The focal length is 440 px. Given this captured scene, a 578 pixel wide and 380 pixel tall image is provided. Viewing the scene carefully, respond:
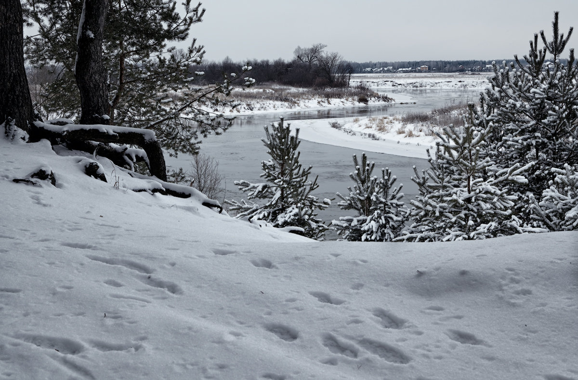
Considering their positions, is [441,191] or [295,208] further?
[295,208]

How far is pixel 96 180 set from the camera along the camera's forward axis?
595 cm

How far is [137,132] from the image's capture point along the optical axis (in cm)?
711

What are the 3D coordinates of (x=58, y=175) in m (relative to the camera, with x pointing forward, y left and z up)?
(5.54, 2.93, 0.18)

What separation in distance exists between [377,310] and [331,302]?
0.30 metres

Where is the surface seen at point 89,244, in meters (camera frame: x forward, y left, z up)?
(3.59, 1.64, -0.45)

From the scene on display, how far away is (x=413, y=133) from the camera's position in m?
25.7

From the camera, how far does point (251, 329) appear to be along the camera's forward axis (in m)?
2.50

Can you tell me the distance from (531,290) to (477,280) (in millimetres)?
330

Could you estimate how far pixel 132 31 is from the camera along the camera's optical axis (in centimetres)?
915

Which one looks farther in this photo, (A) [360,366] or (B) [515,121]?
(B) [515,121]

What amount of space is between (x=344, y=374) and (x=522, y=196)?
7639mm

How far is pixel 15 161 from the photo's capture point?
5.74 meters

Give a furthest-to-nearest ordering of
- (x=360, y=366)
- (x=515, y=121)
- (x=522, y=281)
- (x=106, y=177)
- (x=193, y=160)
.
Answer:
(x=193, y=160), (x=515, y=121), (x=106, y=177), (x=522, y=281), (x=360, y=366)

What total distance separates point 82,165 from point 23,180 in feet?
3.75

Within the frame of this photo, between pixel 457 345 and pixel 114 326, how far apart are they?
1863mm

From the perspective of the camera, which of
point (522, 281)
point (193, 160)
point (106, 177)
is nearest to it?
point (522, 281)

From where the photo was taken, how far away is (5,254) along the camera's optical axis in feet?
10.4

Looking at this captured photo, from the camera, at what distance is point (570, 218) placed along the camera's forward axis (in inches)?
243

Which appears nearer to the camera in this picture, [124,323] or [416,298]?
[124,323]

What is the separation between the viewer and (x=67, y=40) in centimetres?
895

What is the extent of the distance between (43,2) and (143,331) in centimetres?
857

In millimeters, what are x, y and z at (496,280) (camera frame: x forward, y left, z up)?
(2953, -1401, -609)
